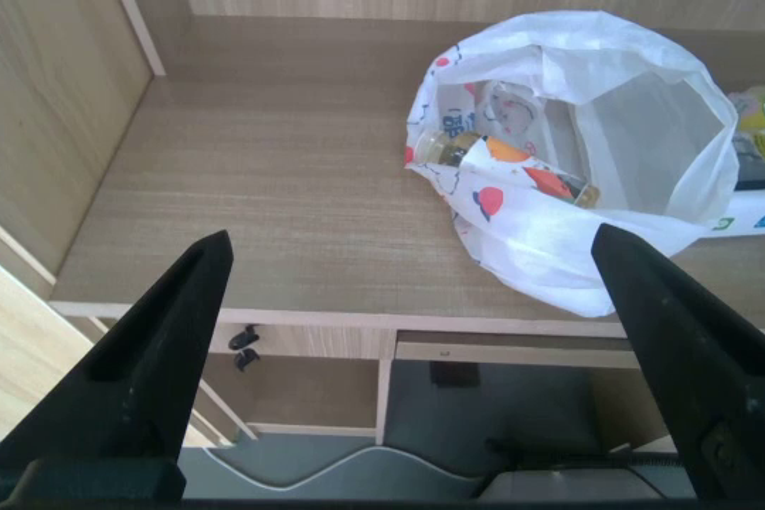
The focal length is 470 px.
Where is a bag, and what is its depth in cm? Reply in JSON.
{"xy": [581, 156], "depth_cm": 50.4}
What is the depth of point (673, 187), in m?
0.409
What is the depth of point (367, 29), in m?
0.659
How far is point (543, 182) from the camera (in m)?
0.423
